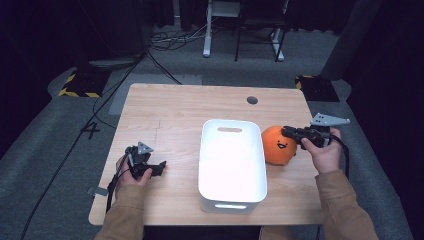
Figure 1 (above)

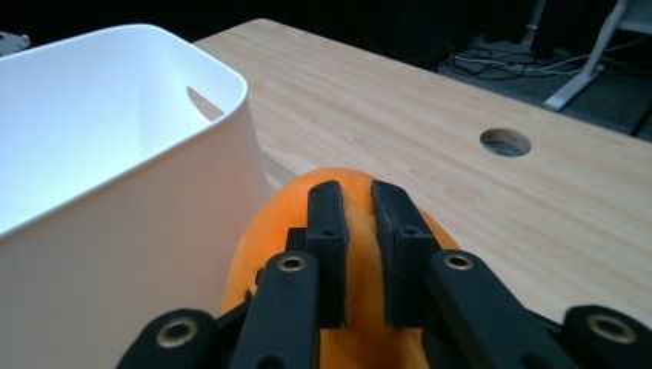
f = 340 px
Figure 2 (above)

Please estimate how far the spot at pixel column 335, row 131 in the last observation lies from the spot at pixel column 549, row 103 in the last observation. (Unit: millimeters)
1430 mm
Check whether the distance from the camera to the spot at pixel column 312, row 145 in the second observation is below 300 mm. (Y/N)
N
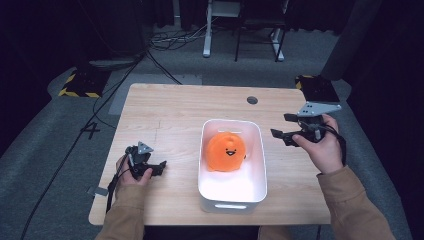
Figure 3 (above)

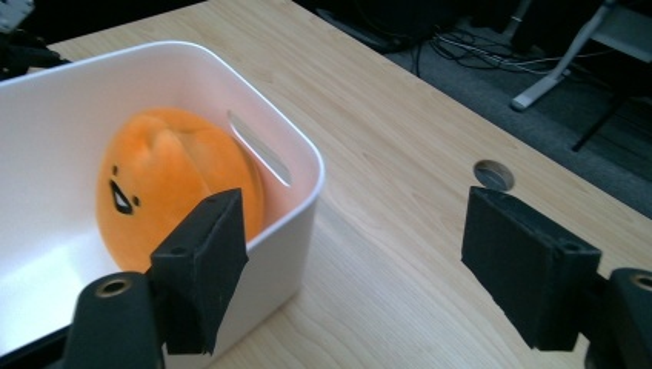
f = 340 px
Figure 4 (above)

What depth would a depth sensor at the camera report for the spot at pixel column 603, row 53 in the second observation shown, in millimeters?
1480 mm
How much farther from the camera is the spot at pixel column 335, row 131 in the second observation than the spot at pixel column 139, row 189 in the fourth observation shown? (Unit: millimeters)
195 mm
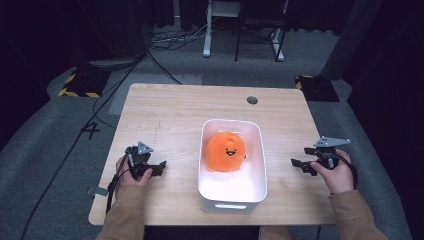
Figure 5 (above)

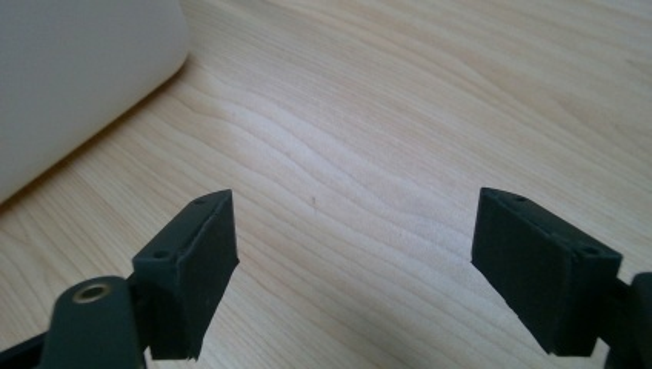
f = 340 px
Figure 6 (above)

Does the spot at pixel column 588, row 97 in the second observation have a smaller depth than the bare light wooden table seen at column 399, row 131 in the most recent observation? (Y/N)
N
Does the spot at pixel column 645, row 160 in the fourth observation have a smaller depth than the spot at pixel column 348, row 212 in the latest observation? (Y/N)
N
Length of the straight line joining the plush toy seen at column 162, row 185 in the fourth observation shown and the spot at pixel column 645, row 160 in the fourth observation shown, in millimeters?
1894 mm
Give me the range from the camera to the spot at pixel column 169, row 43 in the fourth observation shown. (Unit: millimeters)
240 mm
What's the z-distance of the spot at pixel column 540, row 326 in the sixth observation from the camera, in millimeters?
72 mm
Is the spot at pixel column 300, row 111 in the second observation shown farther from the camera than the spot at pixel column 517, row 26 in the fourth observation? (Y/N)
N
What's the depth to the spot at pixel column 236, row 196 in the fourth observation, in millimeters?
91 mm
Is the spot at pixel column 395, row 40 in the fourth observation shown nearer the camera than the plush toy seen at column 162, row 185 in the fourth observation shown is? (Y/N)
N
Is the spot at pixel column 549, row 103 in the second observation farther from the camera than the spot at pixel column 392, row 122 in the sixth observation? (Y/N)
Y
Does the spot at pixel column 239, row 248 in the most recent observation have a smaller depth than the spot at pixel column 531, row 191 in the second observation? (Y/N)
Y
